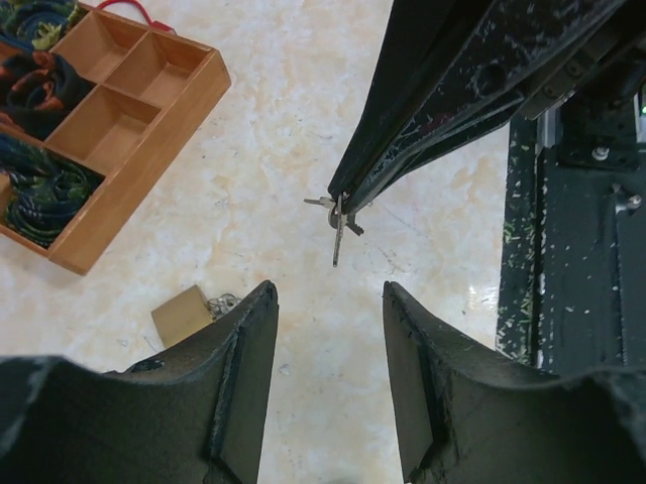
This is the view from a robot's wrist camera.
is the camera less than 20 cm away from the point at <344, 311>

no

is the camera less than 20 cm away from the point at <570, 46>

yes

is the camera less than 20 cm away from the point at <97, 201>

no

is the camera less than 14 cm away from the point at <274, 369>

no

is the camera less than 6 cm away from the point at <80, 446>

yes

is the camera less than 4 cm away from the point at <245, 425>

no

